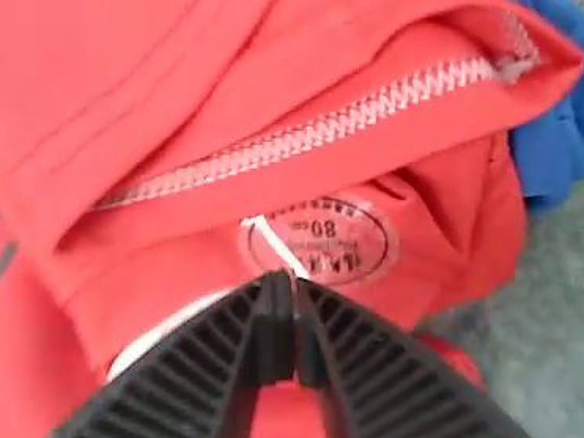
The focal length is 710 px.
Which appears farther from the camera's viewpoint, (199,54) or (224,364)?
(199,54)

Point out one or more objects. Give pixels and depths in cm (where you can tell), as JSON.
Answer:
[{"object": "round label", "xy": [328, 243]}, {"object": "white zip", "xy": [339, 120], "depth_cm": 14.4}, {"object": "crumpled red shirt", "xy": [150, 35], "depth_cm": 15.3}]

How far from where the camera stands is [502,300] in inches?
7.51

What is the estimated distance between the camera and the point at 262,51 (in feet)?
0.48

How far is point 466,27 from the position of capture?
145 mm

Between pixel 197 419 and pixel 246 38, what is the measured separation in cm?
8.1

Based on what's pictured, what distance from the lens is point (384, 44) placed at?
14.0cm

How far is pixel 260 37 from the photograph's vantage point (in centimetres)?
14.7

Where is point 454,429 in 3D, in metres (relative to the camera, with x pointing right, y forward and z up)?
(0.020, 0.091, -0.026)

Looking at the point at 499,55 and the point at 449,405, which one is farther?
the point at 499,55

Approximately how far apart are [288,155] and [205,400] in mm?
62

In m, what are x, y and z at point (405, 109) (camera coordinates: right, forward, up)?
(0.023, 0.142, 0.022)

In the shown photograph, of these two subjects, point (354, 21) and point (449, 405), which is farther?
point (354, 21)

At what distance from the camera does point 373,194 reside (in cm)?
14.5

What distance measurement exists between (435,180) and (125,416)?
3.13 inches

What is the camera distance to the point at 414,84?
0.14 metres

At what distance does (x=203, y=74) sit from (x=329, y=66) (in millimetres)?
26

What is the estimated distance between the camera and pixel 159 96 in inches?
5.84
